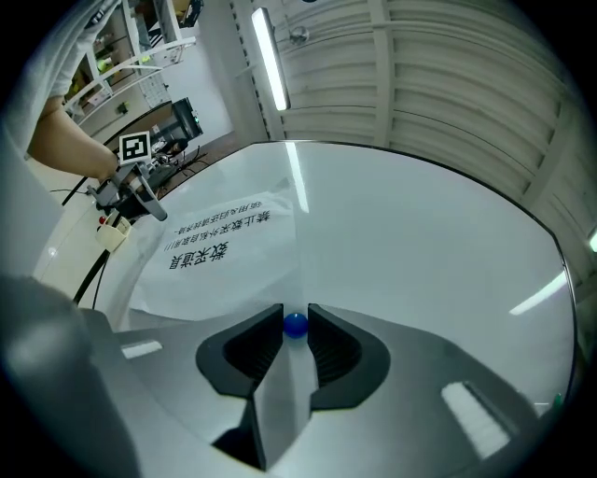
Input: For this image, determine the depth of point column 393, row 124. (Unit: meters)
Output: 0.976 meters from the camera.
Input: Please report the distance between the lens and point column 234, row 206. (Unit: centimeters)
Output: 23.4 centimeters.
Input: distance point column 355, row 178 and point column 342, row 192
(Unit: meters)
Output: It comes to 0.050 meters.
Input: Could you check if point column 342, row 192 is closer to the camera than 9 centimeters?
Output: No.
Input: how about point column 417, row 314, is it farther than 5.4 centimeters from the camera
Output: Yes.
